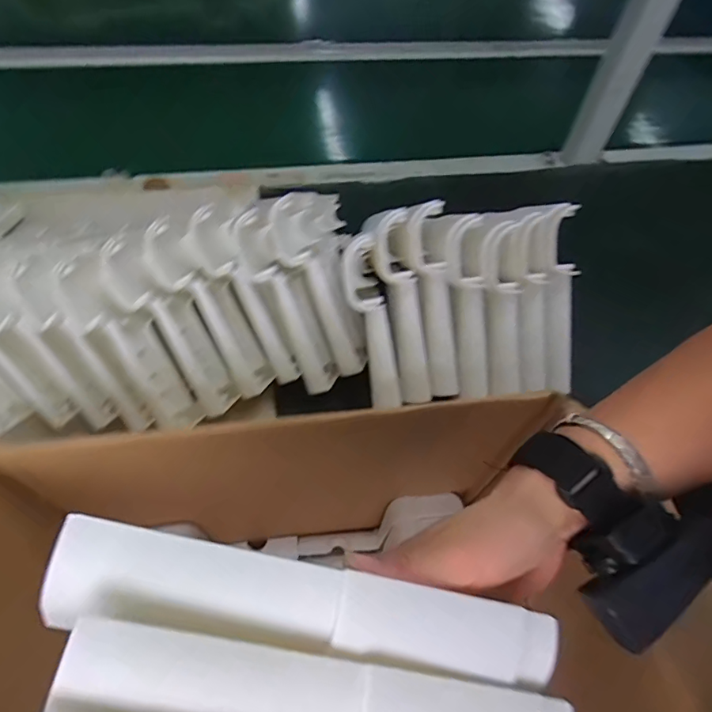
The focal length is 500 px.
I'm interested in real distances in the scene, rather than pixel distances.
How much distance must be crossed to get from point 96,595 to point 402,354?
34.9 centimetres

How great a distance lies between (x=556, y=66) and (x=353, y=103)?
0.45m

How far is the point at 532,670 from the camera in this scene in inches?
8.49

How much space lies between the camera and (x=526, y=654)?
21.6cm

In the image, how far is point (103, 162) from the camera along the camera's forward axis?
104.9 cm

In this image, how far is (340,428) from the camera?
0.39 meters

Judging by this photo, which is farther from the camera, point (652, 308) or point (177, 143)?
point (177, 143)

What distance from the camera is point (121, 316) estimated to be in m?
0.46

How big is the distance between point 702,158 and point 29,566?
1.05 meters

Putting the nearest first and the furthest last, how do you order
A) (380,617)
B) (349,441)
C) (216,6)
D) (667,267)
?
(380,617)
(349,441)
(667,267)
(216,6)

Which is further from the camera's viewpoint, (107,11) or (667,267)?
(107,11)

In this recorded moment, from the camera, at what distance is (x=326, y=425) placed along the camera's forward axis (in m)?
0.38

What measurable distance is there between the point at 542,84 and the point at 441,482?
0.91 m

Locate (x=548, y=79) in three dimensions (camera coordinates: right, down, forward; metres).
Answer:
(0.400, -0.574, 1.040)

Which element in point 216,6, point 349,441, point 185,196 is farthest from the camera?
point 216,6

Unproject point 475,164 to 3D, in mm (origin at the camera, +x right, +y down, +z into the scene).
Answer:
(179, -288, 751)

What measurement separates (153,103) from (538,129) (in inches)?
32.92

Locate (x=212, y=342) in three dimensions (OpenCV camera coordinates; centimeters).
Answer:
(-14.0, -1.3, 48.8)

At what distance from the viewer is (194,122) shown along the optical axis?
3.308 ft

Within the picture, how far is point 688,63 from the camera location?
115.0 cm

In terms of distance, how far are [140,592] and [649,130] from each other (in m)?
1.67

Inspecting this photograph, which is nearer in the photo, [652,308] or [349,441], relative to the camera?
[349,441]

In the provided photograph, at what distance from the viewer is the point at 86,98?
3.166 ft
